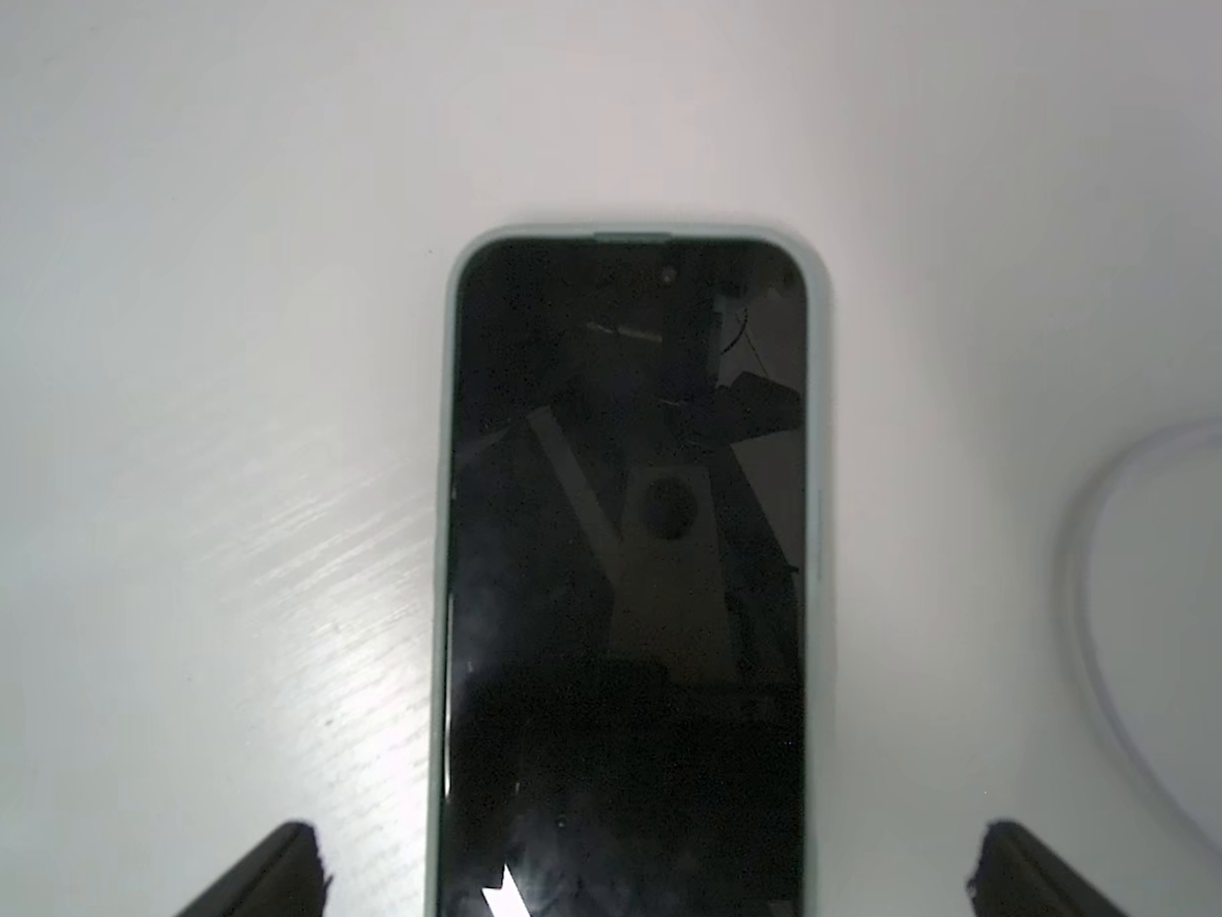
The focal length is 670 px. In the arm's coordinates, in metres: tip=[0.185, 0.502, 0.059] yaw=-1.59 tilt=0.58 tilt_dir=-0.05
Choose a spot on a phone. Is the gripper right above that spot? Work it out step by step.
Phone: pixel (630, 649)
Spot straight below the gripper: (648, 782)
Error right in the image: about -0.004 m
Error up in the image: about 0.023 m
Image right, in the arm's axes = (cos(yaw), sin(yaw)) = (cos(-1.59), sin(-1.59)) = (-0.019, -1.000)
Image up, in the arm's axes = (-sin(yaw), cos(yaw)) = (1.000, -0.019)
Move = error right * image right + error up * image up = -0.004 * (-0.019, -1.000) + 0.023 * (1.000, -0.019) = (0.023, 0.004) m
New position = tip + move = (0.185, 0.502) + (0.023, 0.004) = (0.208, 0.506) m
Distance to move = sqrt(0.023^2 + 0.004^2) = 0.023 m
Lined up (within 0.02 m)? 0.023 >= 0.02, so no
